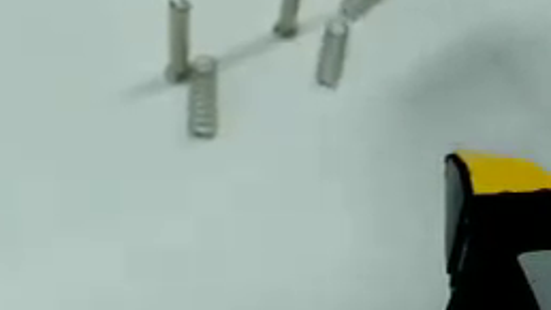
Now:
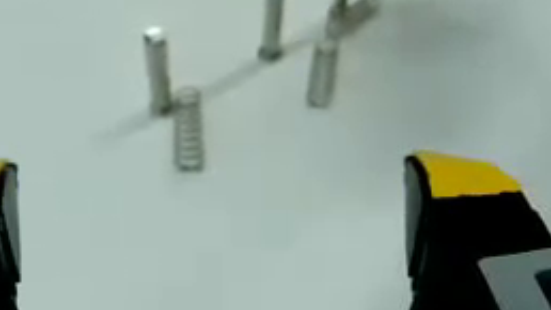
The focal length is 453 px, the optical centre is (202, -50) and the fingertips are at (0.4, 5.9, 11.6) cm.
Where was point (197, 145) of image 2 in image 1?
[211, 113]
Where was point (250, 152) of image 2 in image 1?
[261, 124]
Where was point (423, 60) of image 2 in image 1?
[432, 51]
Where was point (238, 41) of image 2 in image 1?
[254, 14]
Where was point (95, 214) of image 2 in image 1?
[105, 175]
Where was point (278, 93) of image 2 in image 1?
[289, 69]
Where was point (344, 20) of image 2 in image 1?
[357, 3]
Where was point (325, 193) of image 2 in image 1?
[331, 170]
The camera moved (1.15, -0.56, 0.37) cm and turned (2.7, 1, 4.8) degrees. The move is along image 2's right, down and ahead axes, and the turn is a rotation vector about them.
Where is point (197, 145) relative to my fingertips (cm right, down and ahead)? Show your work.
Match in image 1: (211, 113)
Lens distortion: too large to triangulate
Depth: about 23.0 cm
Right of the camera: about -0.3 cm
Down from the camera: about 10.6 cm
Offset = (right, down, depth) - fingertips = (-0.3, 10.6, 23.0) - (0.4, 5.9, 11.6) = (-0.7, 4.7, 11.4) cm
Would the fingertips close on that exact spot? no
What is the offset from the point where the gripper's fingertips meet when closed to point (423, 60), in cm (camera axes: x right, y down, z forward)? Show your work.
Match in image 1: (432, 51)
Lens distortion: too large to triangulate
Depth: about 28.3 cm
Right of the camera: about 15.5 cm
Down from the camera: about 7.7 cm
Offset = (right, down, depth) - fingertips = (15.5, 7.7, 28.3) - (0.4, 5.9, 11.6) = (15.1, 1.8, 16.7) cm
Would the fingertips close on that exact spot? no
